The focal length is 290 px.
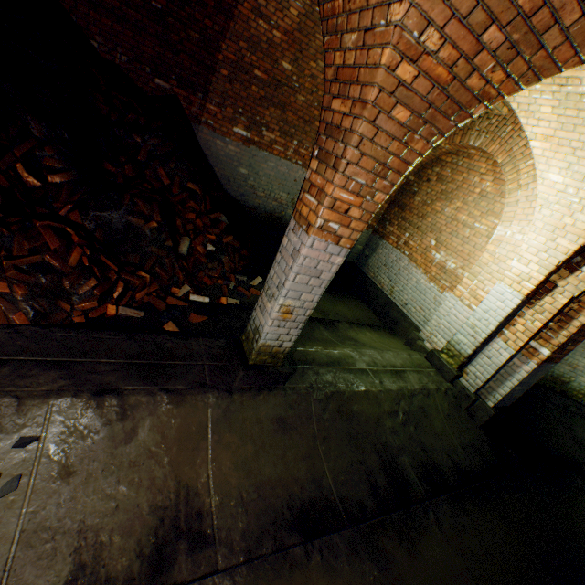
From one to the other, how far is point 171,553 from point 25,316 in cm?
244

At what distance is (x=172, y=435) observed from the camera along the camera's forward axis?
2.63m

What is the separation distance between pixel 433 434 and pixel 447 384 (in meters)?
1.16

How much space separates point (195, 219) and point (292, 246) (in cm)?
341

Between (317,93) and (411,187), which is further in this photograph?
(411,187)

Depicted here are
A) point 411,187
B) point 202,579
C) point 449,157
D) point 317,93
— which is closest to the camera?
point 202,579

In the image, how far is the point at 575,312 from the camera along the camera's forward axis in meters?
4.20

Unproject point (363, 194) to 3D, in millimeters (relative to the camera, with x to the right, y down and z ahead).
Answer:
(578, -801, 2385)

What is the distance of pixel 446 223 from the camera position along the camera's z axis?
641 cm

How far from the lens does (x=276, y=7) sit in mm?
4660

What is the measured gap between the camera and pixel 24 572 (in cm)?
176

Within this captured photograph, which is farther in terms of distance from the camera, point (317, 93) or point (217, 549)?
point (317, 93)

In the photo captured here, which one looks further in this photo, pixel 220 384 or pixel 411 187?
pixel 411 187

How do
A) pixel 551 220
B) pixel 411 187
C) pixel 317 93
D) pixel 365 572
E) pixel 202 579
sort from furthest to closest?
pixel 411 187 > pixel 317 93 > pixel 551 220 > pixel 365 572 > pixel 202 579

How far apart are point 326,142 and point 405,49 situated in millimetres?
802

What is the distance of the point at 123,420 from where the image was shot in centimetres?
249

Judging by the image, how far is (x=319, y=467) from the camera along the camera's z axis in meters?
3.13

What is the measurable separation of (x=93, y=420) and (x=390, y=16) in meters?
3.44

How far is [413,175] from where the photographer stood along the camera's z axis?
7371 mm

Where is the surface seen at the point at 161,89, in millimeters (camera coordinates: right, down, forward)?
(-2437, -3778, 5434)

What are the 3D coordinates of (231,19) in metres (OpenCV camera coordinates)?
(-1.01, -4.53, 4.86)

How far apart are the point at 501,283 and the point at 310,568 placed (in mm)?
4711

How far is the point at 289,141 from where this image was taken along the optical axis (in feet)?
22.1
